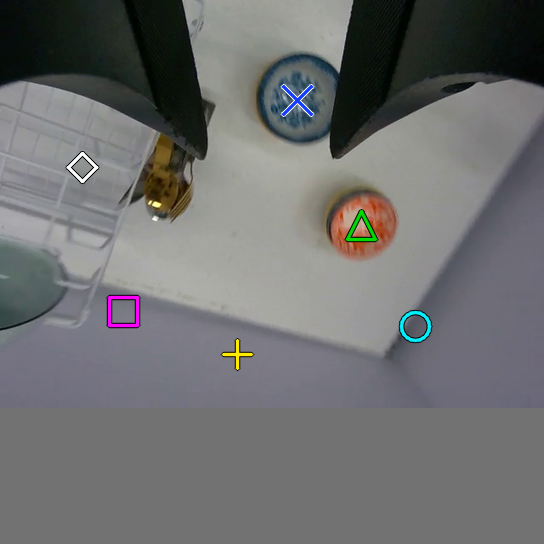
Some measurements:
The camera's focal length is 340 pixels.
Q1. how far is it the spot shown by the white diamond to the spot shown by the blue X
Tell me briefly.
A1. Looks like 33 centimetres.

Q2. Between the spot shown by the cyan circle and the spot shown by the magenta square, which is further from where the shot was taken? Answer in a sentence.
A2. I'd go with the spot shown by the cyan circle.

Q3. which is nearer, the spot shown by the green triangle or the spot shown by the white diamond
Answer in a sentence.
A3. The spot shown by the white diamond is nearer.

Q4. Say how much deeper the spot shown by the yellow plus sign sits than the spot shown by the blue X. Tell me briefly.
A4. About 9 centimetres further away.

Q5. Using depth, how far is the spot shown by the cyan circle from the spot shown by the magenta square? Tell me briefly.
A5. 66 centimetres

